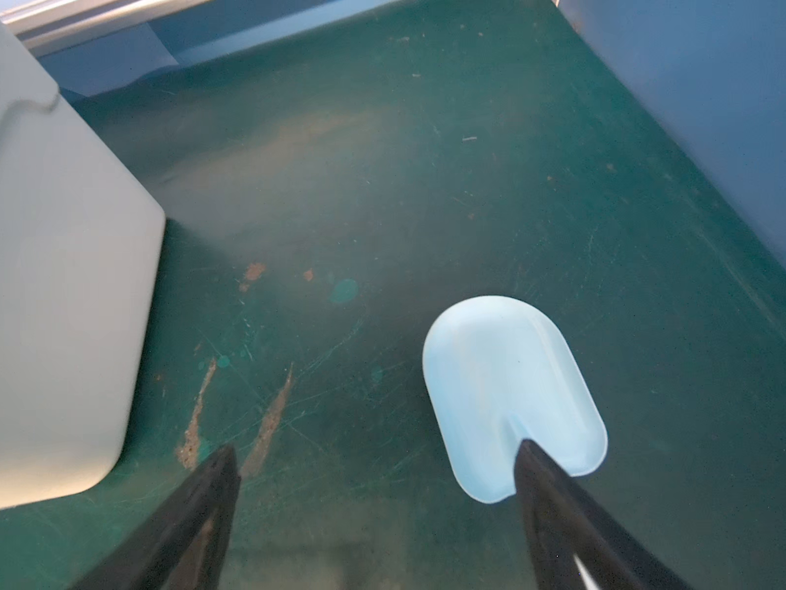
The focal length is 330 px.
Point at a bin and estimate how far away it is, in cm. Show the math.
Position in the image: (6, 306)
Endpoints: (29, 53), (29, 502)
Size in the image = 502 - 53 = 449 px
Physical size: about 20.3 cm
Distance = focal length * physical size / size in the image = 330 * 20.3 / 449 = 14.9 cm
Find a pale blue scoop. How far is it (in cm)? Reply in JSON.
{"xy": [506, 377], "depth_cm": 16.9}
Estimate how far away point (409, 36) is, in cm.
32.4
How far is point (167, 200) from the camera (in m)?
0.282
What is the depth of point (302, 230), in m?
0.243
